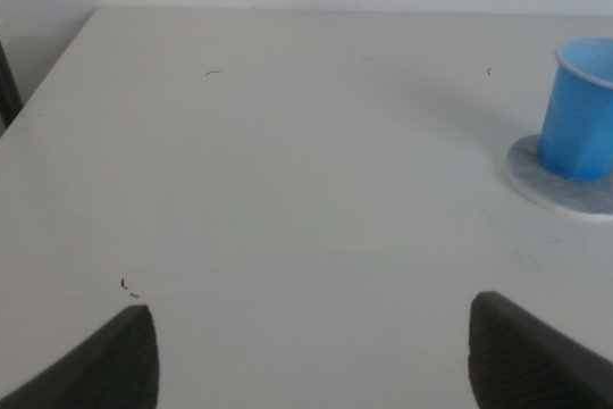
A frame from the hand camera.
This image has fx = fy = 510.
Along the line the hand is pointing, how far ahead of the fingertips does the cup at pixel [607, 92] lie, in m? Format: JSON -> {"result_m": 0.20}
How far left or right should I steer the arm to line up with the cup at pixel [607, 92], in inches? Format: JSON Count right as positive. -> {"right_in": 7}
